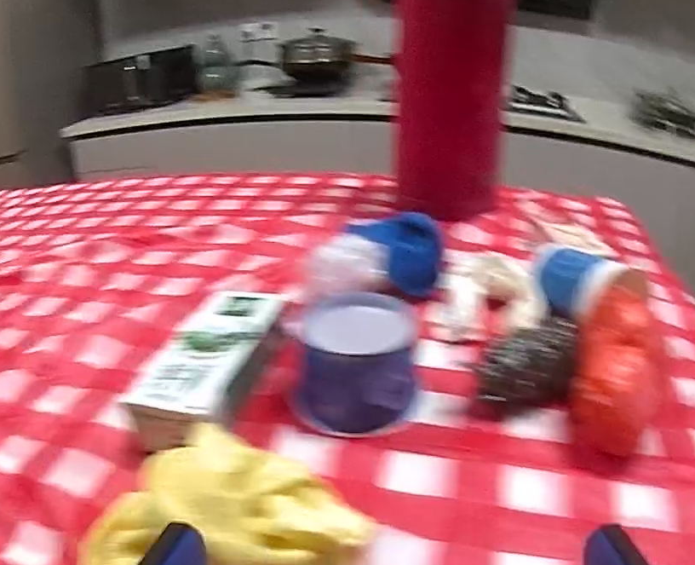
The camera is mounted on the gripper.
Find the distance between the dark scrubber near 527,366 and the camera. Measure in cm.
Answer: 28.9 centimetres
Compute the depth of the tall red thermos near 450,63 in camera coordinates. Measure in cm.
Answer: 50.3 centimetres
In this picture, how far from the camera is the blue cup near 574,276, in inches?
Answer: 13.9 inches
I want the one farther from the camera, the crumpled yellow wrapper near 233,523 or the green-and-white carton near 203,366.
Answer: The green-and-white carton
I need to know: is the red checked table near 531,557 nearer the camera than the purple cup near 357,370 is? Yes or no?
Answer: Yes
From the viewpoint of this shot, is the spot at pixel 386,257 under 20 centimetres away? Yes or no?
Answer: No
